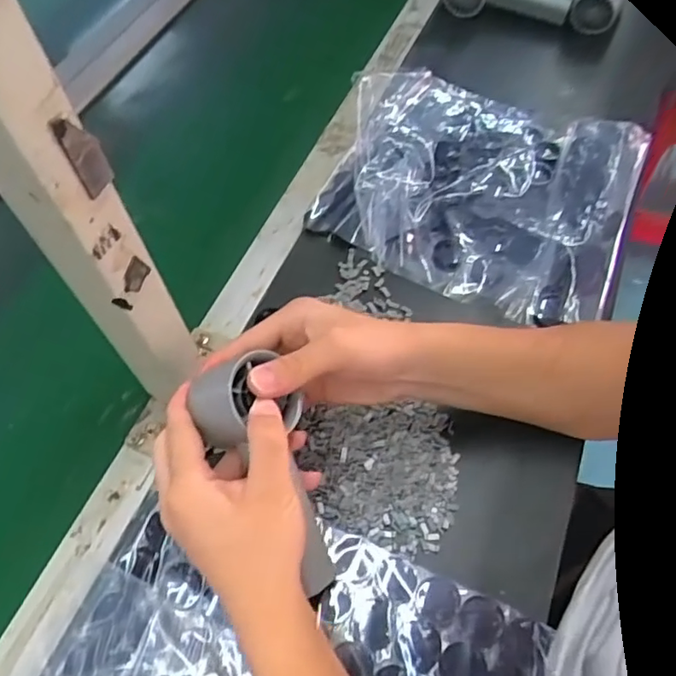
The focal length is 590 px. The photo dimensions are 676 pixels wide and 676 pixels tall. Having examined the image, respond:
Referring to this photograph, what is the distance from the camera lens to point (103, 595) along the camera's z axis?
0.404 metres

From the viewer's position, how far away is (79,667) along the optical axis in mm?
380

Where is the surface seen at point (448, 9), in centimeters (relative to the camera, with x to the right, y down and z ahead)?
(13.7, -40.7, 73.1)

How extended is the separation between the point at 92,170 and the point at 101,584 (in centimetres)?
28.0

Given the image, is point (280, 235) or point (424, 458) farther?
point (280, 235)

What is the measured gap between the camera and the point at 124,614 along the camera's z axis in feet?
1.291

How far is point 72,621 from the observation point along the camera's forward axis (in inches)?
15.72

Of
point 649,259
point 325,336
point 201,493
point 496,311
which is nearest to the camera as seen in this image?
point 201,493

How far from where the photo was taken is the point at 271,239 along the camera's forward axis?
1.906 feet

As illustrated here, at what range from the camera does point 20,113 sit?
259 mm

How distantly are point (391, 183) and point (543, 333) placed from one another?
0.241 meters

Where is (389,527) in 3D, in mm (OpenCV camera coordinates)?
(39, 142, 441)

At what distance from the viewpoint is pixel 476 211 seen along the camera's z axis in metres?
0.589

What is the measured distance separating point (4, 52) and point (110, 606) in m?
0.338

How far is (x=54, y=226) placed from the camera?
313mm

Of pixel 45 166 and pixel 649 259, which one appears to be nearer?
pixel 45 166

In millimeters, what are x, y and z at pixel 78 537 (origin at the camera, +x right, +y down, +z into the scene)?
(-196, 150, 444)

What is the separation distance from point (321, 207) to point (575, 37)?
41.7 centimetres

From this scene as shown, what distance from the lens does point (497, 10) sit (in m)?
0.736

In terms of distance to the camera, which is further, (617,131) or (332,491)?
(617,131)

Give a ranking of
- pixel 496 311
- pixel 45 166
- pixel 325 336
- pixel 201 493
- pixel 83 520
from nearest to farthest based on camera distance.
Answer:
pixel 45 166 < pixel 201 493 < pixel 325 336 < pixel 83 520 < pixel 496 311

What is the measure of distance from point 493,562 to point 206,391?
24.9 cm

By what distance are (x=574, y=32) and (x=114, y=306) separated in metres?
0.670
